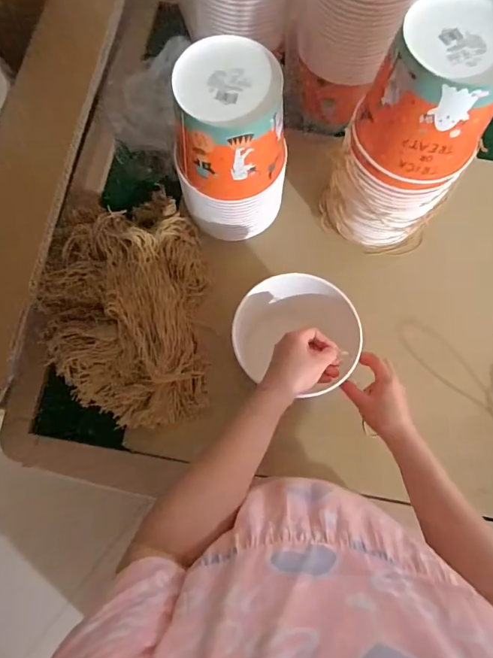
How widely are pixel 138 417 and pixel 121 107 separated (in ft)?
1.67

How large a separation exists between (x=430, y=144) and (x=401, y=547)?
43.1 cm

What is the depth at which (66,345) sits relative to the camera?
0.65m

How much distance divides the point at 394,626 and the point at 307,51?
73.2 centimetres

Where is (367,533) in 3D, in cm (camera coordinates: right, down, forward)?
(11.2, 18.8, 40.4)

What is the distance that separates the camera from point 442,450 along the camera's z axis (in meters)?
0.68

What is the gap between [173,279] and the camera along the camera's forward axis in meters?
0.68

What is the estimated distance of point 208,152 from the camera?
54.0 cm

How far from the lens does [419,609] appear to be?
315 mm

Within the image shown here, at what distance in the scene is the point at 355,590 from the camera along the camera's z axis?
1.067 ft

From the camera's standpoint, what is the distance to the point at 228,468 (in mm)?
458

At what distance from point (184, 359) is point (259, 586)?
37.7 centimetres

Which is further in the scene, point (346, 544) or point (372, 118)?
point (372, 118)

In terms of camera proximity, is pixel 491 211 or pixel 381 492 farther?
pixel 491 211

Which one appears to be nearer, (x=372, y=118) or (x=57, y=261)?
(x=372, y=118)

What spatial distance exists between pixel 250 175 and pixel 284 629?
0.50 metres

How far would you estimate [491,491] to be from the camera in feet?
2.14

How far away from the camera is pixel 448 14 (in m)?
0.47

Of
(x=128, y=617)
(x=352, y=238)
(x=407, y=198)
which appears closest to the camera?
(x=128, y=617)

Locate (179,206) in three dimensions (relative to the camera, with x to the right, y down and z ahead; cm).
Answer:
(-11.2, -20.7, 73.9)

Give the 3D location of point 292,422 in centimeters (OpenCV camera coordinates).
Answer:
(7.0, 14.1, 66.6)

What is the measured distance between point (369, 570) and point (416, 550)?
7.0 cm

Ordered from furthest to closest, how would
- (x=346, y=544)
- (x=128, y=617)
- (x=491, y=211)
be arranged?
(x=491, y=211) > (x=346, y=544) > (x=128, y=617)
